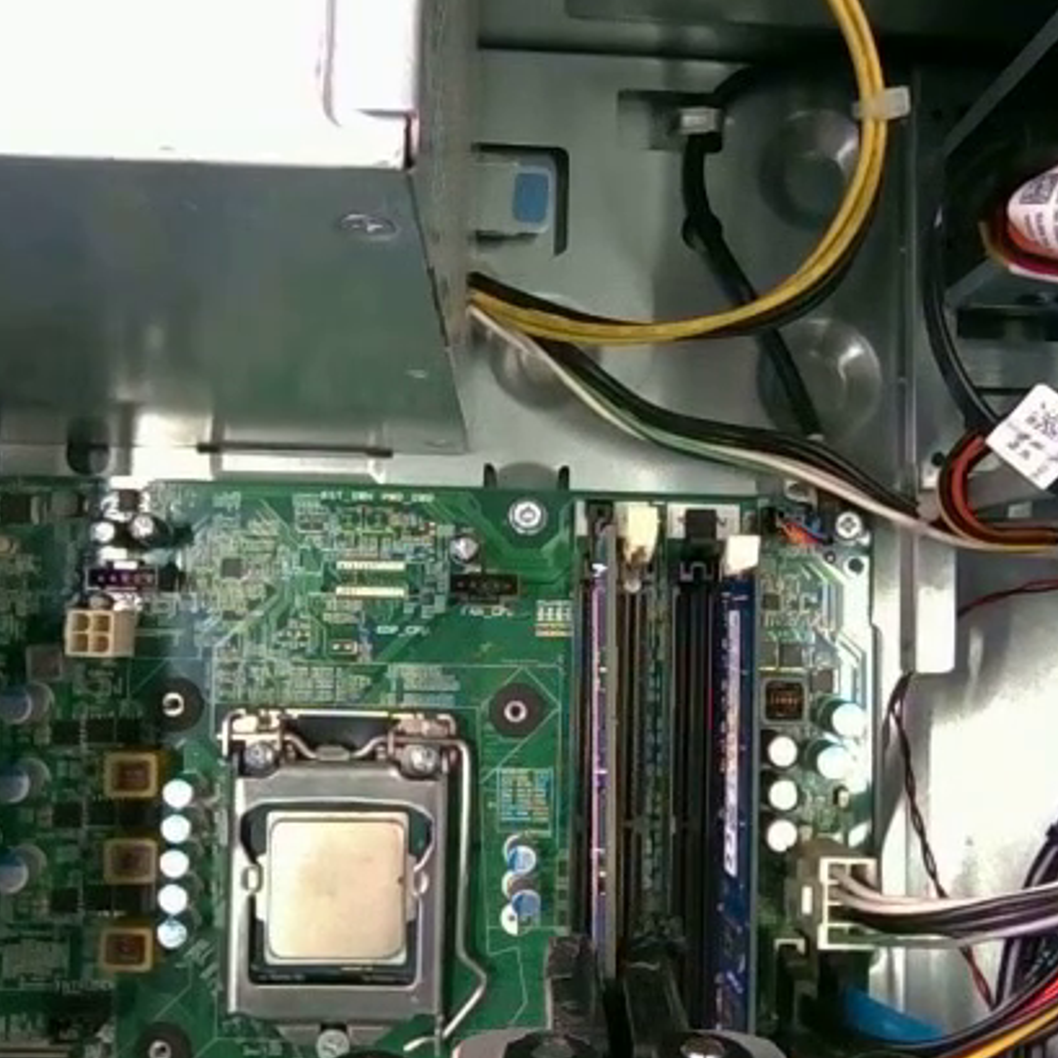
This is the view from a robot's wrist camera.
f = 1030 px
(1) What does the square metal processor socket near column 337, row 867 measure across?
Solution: 30 mm
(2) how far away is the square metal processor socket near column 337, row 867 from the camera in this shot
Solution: 220 mm
